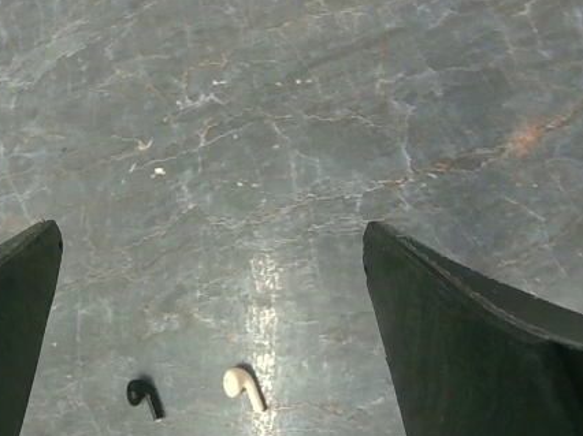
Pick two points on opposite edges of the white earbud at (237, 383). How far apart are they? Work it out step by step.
True size ≈ 2.6 cm
Endpoints: (224, 376), (262, 397)
Size in the image = √((262 - 224)² + (397 - 376)²) = 43 px
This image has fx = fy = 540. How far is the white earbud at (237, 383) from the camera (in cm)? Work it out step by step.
Depth = focal length × true size / size in the image = 540 × 2.6 / 43 = 32.7 cm
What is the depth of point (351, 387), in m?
0.31
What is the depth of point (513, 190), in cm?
28.7
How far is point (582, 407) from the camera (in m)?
0.06
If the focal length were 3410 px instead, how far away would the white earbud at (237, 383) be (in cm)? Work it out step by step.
Depth = focal length × true size / size in the image = 3410 × 2.6 / 43 = 206.2 cm
